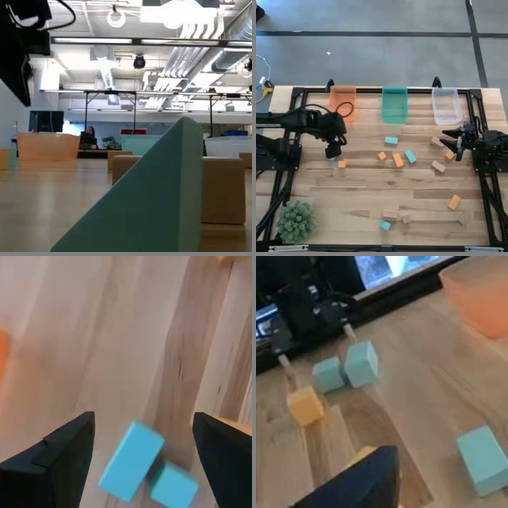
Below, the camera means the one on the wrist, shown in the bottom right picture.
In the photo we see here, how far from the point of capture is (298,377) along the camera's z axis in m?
0.683

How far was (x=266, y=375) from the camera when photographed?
742 millimetres

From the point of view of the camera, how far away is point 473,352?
534mm

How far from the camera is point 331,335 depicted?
763 millimetres

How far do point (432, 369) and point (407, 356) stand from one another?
0.216 feet

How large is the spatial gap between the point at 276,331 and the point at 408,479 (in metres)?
0.470

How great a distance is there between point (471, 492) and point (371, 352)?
0.913ft

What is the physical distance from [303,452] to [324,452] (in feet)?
0.097

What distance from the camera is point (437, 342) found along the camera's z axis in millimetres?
598

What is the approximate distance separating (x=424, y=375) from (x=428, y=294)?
0.270 m

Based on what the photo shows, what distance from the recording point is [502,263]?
2.037 feet

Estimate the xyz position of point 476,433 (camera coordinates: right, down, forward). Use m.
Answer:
(0.078, 0.042, 0.376)

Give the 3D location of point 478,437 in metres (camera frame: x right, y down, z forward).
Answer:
(0.078, 0.045, 0.372)

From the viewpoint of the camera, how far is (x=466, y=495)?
345 mm

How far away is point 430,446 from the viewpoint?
0.416 metres

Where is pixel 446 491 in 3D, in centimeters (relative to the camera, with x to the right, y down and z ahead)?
(5.1, 8.4, 35.9)

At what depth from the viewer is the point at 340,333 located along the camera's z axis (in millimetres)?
765
